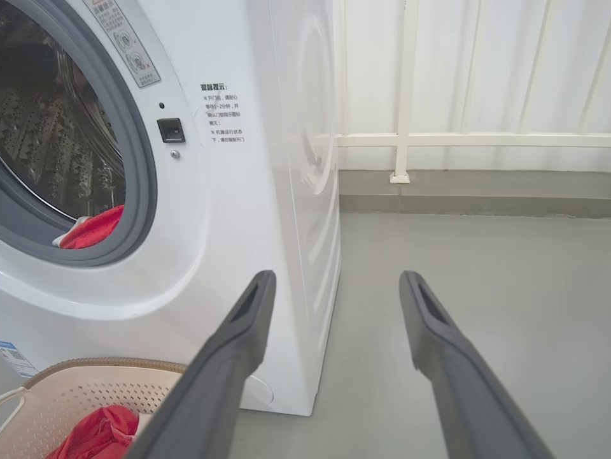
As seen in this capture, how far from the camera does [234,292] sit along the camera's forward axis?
36.6 cm

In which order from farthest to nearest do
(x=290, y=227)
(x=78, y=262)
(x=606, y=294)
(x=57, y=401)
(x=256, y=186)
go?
(x=606, y=294) → (x=57, y=401) → (x=78, y=262) → (x=290, y=227) → (x=256, y=186)

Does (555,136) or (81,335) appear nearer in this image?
(81,335)

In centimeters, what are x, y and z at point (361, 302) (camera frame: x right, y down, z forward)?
(13.3, 17.4, 73.4)

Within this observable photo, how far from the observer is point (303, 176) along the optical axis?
394 millimetres

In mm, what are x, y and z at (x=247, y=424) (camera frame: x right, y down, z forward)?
(-98, 325, 503)

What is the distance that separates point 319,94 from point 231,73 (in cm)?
25.1

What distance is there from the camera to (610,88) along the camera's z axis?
993mm

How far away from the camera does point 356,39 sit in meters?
1.074

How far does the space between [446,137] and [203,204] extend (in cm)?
100.0

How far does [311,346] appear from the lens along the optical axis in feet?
1.541

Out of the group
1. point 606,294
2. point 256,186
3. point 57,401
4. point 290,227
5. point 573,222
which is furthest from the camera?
point 573,222

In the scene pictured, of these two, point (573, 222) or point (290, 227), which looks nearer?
point (290, 227)

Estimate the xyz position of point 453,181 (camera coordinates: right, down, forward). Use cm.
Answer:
(55.1, -18.2, 115.4)

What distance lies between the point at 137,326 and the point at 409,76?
102.4 cm

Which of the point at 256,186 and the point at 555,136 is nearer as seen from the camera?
the point at 256,186

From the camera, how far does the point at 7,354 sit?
56.0 cm

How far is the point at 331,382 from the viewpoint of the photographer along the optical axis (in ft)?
1.825

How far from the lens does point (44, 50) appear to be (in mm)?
614

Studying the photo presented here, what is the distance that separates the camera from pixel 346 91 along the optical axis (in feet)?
3.760

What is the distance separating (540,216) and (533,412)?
0.761 metres

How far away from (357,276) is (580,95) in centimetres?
97.3

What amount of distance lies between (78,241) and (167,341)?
173 mm
